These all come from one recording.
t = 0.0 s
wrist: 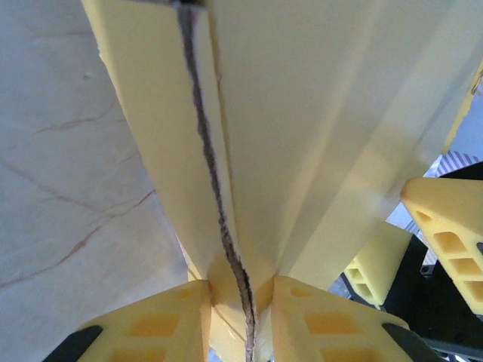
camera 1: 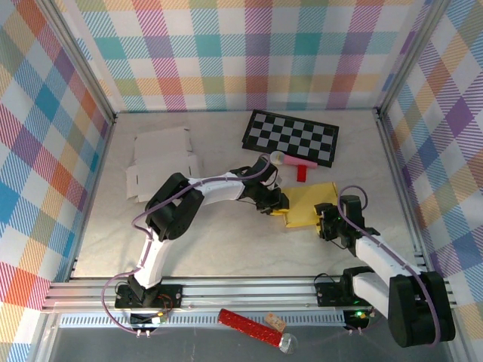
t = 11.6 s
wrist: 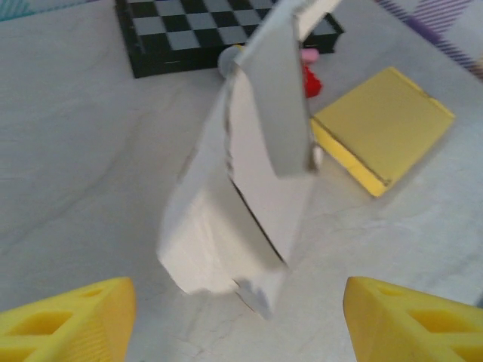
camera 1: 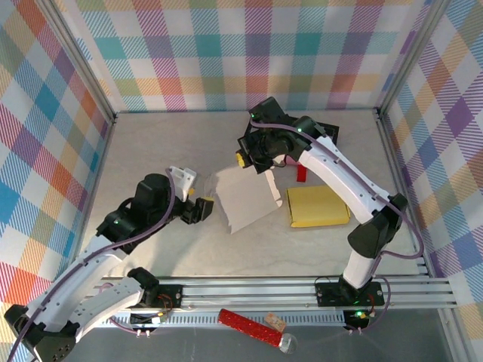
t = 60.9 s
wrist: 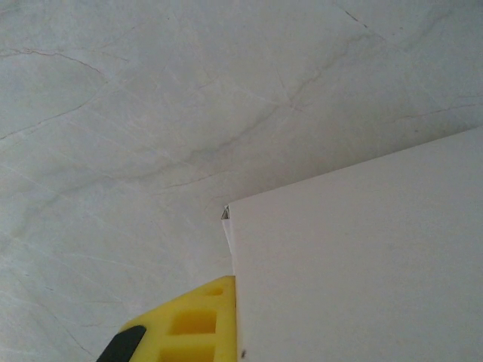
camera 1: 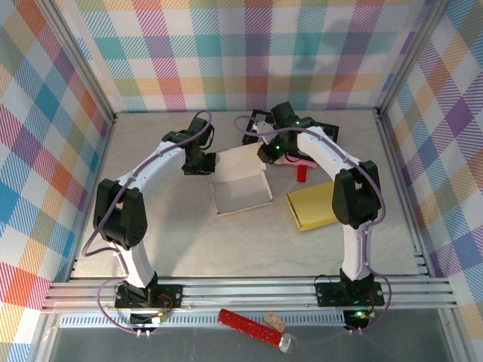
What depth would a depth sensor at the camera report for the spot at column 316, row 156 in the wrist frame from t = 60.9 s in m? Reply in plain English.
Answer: The spot at column 316, row 156 in the wrist frame from t = 60.9 s has a depth from the camera of 0.198 m.
